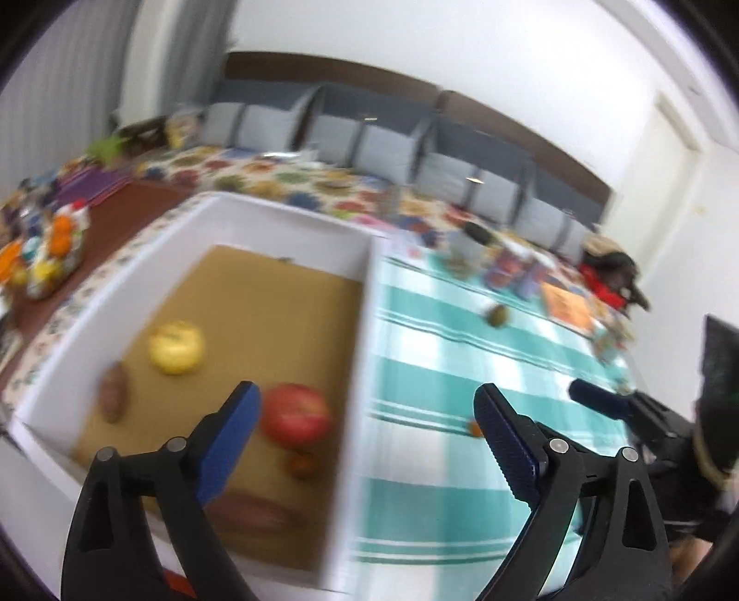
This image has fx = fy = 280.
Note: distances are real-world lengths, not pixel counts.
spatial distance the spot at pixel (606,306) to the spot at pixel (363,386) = 1.558 metres
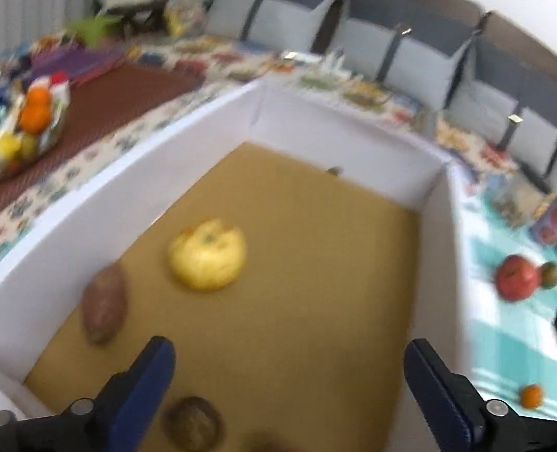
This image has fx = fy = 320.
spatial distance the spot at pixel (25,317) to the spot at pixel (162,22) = 1.488 metres
